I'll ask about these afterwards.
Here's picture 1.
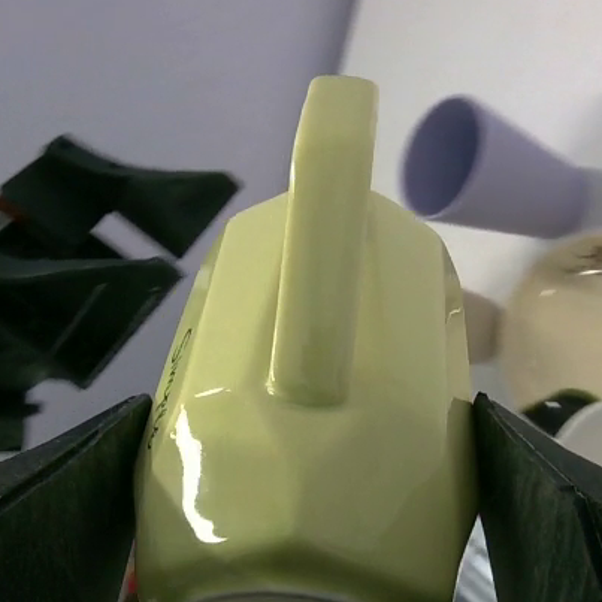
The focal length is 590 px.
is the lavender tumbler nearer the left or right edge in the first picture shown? Right
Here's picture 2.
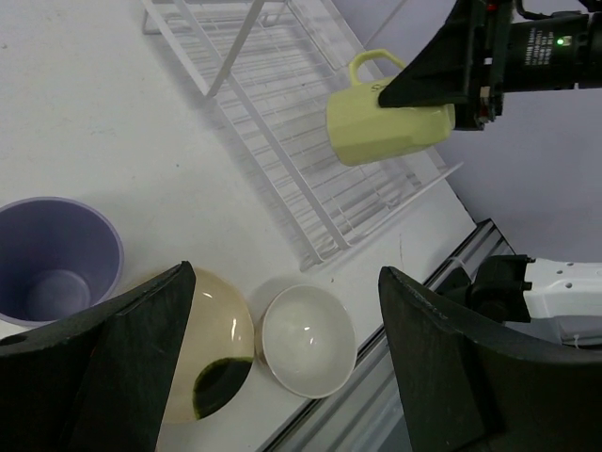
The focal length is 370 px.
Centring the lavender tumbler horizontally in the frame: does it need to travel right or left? Right
